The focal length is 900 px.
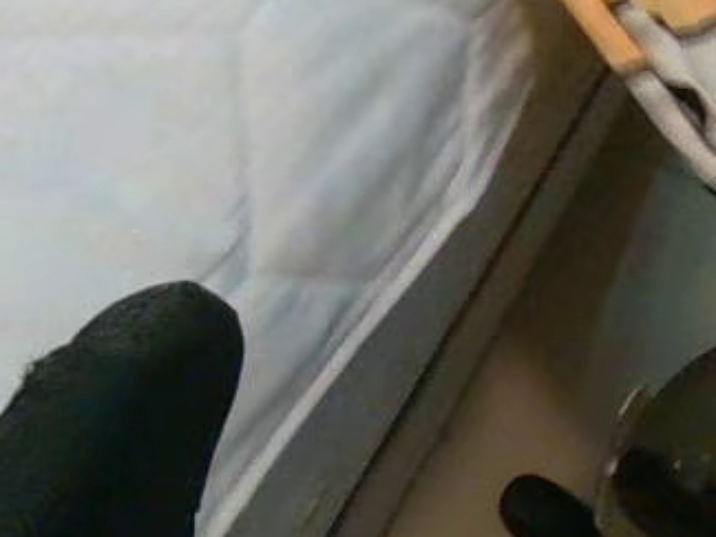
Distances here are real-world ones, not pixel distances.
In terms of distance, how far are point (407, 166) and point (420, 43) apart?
5.0 centimetres

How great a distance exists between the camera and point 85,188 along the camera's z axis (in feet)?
0.956

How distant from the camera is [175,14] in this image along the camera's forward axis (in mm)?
317

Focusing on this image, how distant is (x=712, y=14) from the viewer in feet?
1.303

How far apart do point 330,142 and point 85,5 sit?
0.095 metres

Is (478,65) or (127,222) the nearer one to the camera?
(127,222)

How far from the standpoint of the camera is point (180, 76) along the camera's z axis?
311mm

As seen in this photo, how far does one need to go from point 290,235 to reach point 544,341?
599mm

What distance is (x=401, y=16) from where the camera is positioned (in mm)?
350

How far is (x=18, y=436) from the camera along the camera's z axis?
7.2 cm

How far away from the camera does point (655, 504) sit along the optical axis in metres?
0.495

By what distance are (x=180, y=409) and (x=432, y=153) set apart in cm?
29.9

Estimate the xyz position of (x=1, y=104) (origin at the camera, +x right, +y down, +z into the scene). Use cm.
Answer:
(-11.3, -5.2, 29.7)

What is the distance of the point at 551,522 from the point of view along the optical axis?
790 mm

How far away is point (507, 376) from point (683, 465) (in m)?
0.400

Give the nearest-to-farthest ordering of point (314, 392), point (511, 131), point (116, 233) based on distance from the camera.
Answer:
point (116, 233) < point (314, 392) < point (511, 131)

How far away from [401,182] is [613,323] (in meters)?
0.585

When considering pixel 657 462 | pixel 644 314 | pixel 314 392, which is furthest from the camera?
pixel 644 314

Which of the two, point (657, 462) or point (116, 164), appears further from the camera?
point (657, 462)

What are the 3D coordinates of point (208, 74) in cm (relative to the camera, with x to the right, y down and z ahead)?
(-5.0, -6.7, 31.3)

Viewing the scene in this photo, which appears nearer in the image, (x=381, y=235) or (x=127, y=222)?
(x=127, y=222)

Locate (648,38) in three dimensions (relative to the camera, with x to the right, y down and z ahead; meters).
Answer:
(0.117, -0.092, 0.349)

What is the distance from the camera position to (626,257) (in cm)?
91.7
